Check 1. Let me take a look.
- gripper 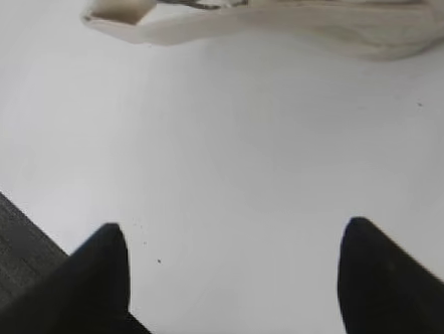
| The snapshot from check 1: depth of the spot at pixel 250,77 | 22.3 cm |
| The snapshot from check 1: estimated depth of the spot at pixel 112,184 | 25.7 cm |
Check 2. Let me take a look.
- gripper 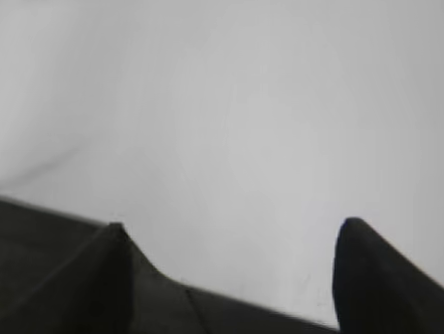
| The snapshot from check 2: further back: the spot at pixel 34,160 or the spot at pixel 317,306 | The spot at pixel 34,160 |
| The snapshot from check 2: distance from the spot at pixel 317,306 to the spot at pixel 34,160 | 20.9 cm |
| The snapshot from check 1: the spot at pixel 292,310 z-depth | 21.1 cm |
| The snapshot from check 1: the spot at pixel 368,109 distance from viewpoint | 19.9 cm |
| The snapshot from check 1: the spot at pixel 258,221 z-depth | 21.9 cm |
